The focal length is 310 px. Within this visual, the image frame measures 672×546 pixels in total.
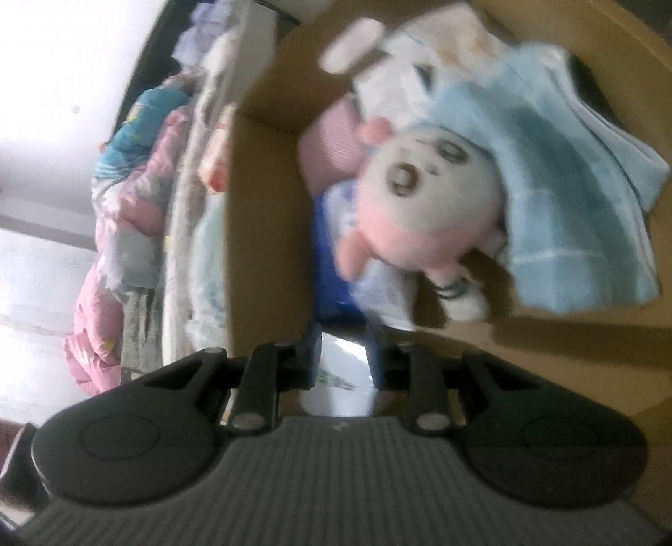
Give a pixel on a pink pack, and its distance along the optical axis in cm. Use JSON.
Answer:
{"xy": [332, 143], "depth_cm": 29.4}

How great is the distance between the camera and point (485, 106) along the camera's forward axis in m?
0.141

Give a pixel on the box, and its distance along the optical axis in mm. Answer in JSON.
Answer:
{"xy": [269, 210], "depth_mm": 280}

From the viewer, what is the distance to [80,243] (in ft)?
8.086

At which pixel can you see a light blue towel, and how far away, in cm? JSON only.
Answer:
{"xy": [567, 202], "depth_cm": 12.3}

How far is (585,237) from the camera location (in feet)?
0.374

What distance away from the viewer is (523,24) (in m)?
0.147

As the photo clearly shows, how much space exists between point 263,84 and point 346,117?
3.80 inches

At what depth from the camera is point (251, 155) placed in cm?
29.7

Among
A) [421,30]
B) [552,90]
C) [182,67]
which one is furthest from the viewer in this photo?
[182,67]

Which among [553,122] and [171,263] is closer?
[553,122]

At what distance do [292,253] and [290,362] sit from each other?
188 millimetres

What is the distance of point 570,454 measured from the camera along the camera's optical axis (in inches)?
1.51

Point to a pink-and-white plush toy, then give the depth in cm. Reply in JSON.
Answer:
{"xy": [424, 214], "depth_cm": 15.8}

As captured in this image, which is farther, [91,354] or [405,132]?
[91,354]

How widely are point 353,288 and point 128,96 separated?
2311mm

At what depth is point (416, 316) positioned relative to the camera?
0.719 feet

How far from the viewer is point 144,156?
1.028 metres

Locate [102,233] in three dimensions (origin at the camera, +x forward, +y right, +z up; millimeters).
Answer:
(1144, -1114, 112)

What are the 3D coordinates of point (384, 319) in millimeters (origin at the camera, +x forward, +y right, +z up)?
(221, 31, -44)

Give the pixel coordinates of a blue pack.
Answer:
[332, 269]

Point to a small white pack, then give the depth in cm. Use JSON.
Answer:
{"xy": [340, 370], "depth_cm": 19.5}

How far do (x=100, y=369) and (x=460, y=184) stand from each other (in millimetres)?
1415
